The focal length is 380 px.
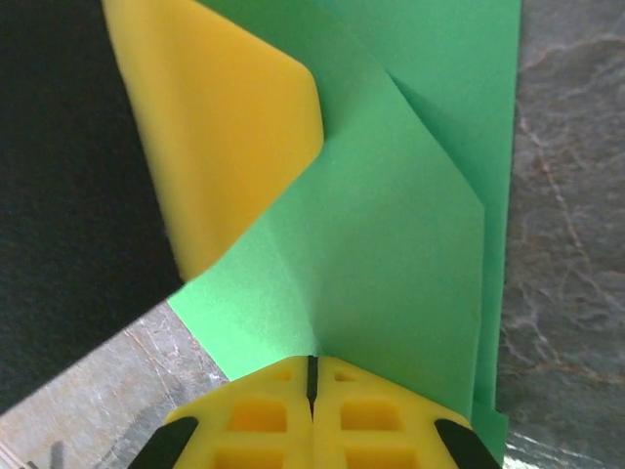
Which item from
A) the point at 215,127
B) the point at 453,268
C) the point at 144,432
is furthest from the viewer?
the point at 144,432

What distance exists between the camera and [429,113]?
0.06 metres

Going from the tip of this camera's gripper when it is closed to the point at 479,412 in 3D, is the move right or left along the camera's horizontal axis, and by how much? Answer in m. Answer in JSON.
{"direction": "right", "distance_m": 0.032}

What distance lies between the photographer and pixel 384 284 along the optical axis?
0.08m

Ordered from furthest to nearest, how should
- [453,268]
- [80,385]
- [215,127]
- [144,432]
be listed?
1. [80,385]
2. [144,432]
3. [453,268]
4. [215,127]

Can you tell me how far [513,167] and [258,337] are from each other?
0.248 feet

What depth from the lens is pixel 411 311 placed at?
7.5 centimetres

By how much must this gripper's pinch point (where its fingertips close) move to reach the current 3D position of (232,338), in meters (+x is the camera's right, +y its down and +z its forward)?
(-0.025, -0.004, 0.017)

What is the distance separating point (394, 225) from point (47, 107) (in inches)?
2.15

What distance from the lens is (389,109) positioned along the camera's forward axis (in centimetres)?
6.5

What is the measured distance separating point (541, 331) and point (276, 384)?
0.161ft

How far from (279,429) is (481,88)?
2.66 inches

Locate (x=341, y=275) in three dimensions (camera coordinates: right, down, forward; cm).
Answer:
(0.5, 0.9, 8.2)

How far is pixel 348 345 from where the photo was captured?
0.09 meters

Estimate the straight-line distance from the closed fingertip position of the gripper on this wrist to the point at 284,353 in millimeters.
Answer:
11

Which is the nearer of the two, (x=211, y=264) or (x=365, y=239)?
(x=211, y=264)

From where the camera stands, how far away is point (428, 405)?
0.07 meters

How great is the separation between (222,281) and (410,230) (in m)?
0.06

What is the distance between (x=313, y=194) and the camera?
79 mm

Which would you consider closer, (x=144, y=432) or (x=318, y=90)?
(x=318, y=90)

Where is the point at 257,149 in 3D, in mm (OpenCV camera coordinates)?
(-8, -12, 54)

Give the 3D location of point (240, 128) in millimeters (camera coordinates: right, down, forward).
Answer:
(-10, -14, 51)

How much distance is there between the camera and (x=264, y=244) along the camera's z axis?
9.1cm

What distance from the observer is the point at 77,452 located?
259 mm

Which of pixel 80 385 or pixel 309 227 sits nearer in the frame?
pixel 309 227

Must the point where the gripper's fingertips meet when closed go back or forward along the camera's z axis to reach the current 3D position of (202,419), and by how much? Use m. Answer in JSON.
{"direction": "back", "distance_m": 0.031}
